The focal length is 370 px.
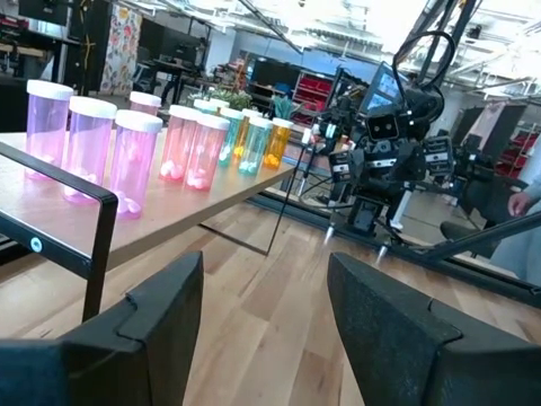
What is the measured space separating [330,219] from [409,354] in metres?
0.713

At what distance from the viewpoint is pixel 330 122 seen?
175.9cm

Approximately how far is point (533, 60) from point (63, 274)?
4812mm

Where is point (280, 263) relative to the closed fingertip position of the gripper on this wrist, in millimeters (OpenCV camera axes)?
(14, 74, 460)

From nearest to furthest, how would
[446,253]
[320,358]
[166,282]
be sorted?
1. [166,282]
2. [320,358]
3. [446,253]

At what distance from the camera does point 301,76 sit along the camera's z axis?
14.372ft

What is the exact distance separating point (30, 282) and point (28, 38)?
4.150 m

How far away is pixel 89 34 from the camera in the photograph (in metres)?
4.347

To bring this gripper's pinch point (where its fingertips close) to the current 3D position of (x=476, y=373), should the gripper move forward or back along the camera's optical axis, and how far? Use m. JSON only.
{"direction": "back", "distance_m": 0.055}

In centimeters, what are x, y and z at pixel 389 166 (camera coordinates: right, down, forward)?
(21.6, -6.7, 68.8)

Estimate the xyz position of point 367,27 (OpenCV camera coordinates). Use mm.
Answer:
(1044, -1888, 4026)

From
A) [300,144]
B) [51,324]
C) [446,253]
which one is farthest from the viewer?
[300,144]

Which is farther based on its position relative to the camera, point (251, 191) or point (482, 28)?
point (482, 28)

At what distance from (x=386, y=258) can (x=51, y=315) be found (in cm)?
58.3

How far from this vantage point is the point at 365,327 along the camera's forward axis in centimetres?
8.6

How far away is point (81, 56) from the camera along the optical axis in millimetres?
4304

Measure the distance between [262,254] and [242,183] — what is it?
0.229 metres

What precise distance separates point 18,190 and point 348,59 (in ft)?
14.547

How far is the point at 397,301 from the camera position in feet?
0.249

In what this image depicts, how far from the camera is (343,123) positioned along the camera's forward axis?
1.747 m

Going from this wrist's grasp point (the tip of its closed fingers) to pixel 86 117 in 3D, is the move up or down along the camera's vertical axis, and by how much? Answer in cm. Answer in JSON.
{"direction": "up", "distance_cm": 6.9}

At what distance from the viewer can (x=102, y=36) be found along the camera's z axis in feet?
14.965

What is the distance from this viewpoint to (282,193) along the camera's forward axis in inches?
34.20

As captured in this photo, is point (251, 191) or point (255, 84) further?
point (255, 84)

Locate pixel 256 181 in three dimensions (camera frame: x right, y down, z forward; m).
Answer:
(-0.016, -0.024, 0.405)

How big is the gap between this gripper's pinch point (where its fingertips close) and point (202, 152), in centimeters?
20.7

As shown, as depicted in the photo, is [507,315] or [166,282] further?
[507,315]
